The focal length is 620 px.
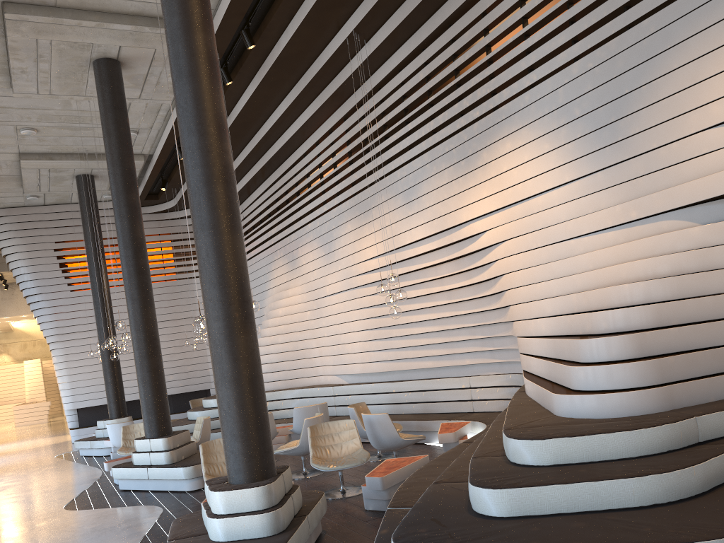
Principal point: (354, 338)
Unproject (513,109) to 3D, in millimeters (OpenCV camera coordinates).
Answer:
(1668, -2404, 6544)

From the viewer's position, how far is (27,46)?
8.05 m

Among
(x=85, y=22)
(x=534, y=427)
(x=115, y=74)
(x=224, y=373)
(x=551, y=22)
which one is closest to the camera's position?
(x=534, y=427)

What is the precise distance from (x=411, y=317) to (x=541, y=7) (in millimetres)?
4457

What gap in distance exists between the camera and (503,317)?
7.70 meters

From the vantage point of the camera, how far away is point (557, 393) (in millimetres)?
4523

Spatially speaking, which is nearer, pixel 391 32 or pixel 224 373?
pixel 224 373

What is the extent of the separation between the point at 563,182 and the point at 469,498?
139 inches

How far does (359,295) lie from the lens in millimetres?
10248

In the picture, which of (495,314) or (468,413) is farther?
(468,413)

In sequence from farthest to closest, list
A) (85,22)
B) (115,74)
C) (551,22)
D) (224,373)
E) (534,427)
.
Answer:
(115,74) > (85,22) > (551,22) > (224,373) > (534,427)

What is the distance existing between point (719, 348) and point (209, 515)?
12.5 ft

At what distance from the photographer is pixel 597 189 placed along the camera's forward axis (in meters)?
5.74

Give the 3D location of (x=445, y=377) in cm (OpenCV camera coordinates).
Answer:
(135, 58, 934)

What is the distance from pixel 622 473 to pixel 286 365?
920 cm

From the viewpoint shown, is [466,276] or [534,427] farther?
[466,276]

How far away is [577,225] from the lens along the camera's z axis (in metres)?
5.93

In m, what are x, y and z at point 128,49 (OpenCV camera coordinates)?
(-3.08, -3.94, 8.47)

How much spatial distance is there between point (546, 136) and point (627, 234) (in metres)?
1.40

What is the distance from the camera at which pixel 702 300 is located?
4470mm

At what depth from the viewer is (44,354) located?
3438 centimetres

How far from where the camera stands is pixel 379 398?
1025cm

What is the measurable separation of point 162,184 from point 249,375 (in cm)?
1111
